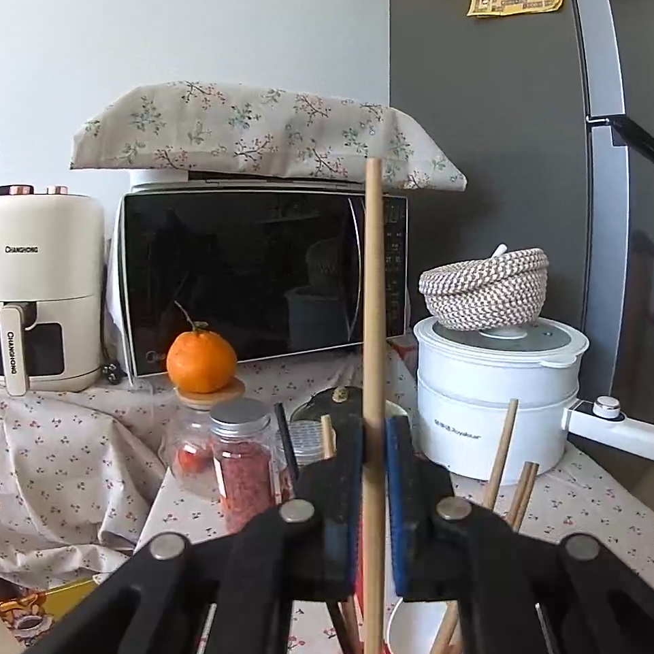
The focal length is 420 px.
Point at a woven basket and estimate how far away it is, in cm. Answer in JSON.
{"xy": [491, 292], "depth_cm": 47.5}
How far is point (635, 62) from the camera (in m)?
0.509
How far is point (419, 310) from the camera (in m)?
0.751
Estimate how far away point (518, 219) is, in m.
0.699
